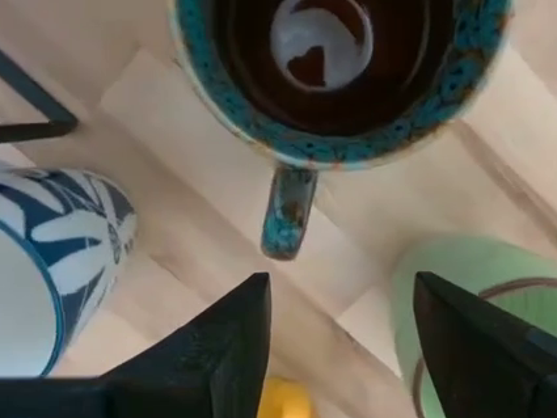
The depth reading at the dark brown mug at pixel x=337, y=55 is 221 millimetres.
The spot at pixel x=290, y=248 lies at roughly 148 millimetres from the camera.
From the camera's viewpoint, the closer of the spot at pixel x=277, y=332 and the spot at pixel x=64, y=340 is the spot at pixel x=64, y=340.
